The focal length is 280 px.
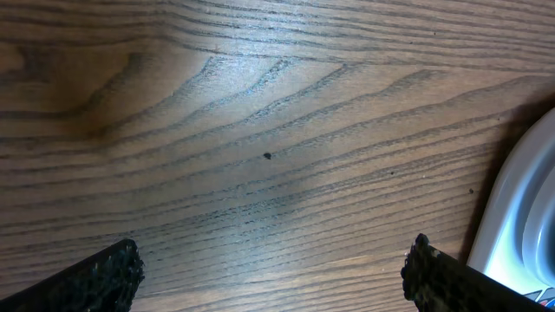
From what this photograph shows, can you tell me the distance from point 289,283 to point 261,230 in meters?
0.045

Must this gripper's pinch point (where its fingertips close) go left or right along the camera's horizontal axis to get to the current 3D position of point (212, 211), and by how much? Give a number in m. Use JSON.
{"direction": "left", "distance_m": 0.033}

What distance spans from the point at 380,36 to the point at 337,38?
2.4 cm

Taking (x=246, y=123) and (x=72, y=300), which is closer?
(x=72, y=300)

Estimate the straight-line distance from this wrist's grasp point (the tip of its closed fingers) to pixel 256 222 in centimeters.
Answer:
5.9

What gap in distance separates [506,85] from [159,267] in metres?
0.231

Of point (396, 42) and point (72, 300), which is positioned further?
point (396, 42)

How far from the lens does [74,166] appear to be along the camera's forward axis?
0.118m

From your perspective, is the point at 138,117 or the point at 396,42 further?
the point at 396,42

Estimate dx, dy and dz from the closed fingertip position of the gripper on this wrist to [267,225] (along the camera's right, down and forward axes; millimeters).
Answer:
(-5, 4, 60)

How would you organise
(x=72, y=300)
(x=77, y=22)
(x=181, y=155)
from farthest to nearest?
1. (x=181, y=155)
2. (x=77, y=22)
3. (x=72, y=300)

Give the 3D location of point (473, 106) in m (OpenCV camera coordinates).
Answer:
(0.120, -0.031, 0.173)

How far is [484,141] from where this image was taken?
0.185 meters

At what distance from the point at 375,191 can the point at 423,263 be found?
0.081 meters

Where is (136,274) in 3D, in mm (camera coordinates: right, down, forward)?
(-48, 40, 94)

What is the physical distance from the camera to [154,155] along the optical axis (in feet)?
0.414

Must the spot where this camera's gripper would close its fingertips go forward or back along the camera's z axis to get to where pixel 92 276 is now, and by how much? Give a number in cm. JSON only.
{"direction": "back", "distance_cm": 2.3}

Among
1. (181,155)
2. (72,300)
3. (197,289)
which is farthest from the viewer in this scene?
(197,289)

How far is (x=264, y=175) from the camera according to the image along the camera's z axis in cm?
14.5

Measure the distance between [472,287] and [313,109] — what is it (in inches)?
3.82

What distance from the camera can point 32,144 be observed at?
0.365 ft

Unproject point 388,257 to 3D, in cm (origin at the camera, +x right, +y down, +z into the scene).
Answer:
(7.6, 7.0, 19.3)

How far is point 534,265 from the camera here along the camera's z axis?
191 millimetres

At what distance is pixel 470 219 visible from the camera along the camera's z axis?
0.677ft

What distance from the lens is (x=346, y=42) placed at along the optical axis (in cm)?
13.6

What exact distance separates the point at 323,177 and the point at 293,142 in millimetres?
28

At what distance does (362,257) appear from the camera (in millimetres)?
185
